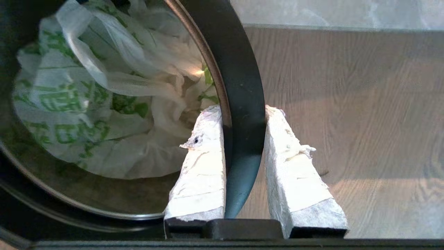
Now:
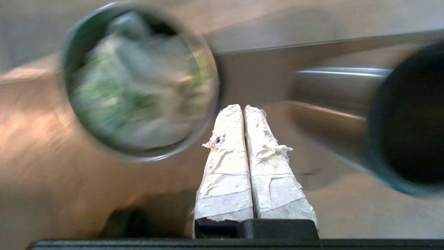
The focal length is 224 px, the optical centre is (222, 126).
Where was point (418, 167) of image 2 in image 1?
out of view
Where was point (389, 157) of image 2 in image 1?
out of view
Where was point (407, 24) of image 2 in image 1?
out of view
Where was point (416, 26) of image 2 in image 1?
out of view
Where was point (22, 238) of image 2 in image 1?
out of view
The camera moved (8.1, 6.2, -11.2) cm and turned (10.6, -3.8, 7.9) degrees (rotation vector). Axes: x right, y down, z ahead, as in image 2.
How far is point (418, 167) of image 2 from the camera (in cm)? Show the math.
Match in image 1: out of view, so can't triangulate
Depth ≈ 32.7 cm
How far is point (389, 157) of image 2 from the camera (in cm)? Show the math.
Match in image 1: out of view, so can't triangulate
Depth ≈ 33.8 cm
